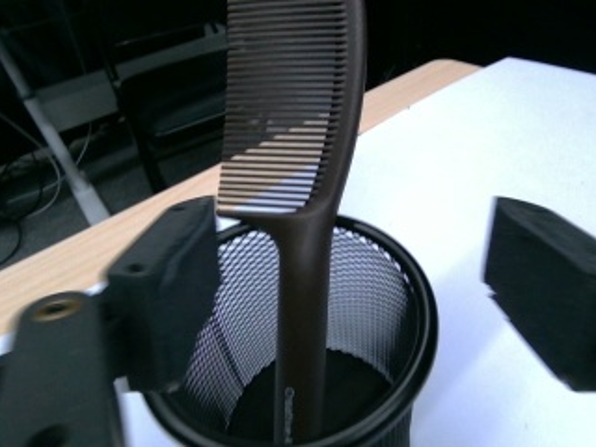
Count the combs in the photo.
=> There is one comb.
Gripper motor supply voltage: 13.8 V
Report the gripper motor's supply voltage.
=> 13.8 V
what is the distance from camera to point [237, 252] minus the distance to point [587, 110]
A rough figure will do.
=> -22 centimeters
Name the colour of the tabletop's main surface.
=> The main surface of the tabletop is white.
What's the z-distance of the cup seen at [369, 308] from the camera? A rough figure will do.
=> 17 centimeters
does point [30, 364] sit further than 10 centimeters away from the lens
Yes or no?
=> No
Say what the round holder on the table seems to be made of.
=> It seems to be made of metal mesh.
